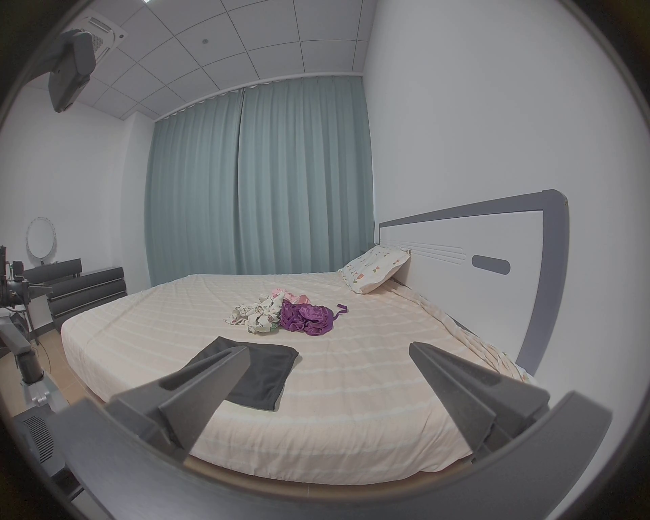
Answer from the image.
Operator: How far away from the viewer does the spot at pixel (422, 199) sit?
Robot: Around 83 centimetres.
Operator: is the camera less than 350 centimetres away from the spot at pixel (262, 124)
Robot: Yes
Operator: How far away does the spot at pixel (176, 218) sit from the point where this was shot?
Robot: Roughly 193 centimetres from the viewpoint.
Operator: Find the distance between the spot at pixel (457, 251) and the camera.
Robot: 56 centimetres or so.
Operator: the spot at pixel (176, 151) or the spot at pixel (321, 369) nearer to camera
Robot: Should be the spot at pixel (321, 369).
Operator: How far is the spot at pixel (246, 109) from where the picture was taken?
Robot: Looks like 173 centimetres.
Operator: Distance between the spot at pixel (262, 124) and the spot at pixel (457, 251) please
Robot: About 241 centimetres apart.
